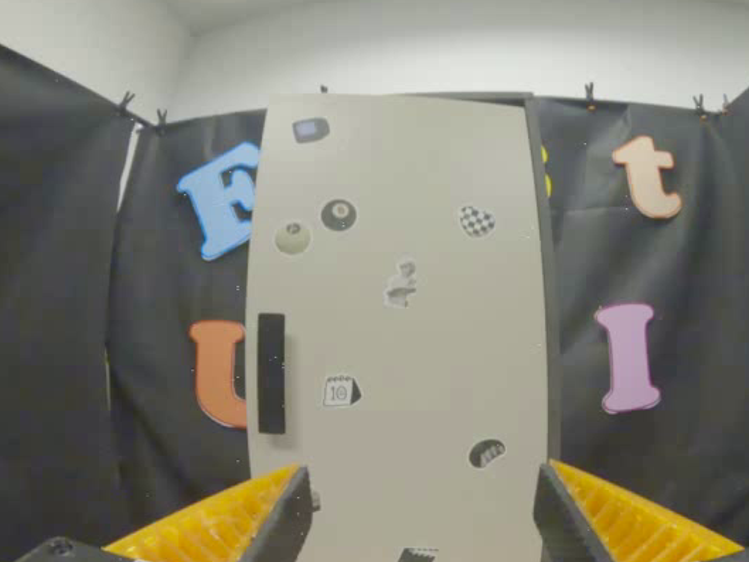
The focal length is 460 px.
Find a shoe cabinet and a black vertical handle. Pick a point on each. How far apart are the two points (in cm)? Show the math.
Shoe cabinet: at (405, 357), depth ~ 52.4 cm
Black vertical handle: at (271, 373), depth ~ 48.3 cm
Difference in the image plane ~ 14.7 cm
Depth difference = 52.4 - 48.3 = 4.1 cm
Distance = sqrt(difference in the image plane**2 + depth difference**2) = sqrt(14.7**2 + 4.1**2) = 15.3 cm
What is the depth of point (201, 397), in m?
1.04
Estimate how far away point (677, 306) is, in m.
1.09
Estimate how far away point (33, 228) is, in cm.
85.1
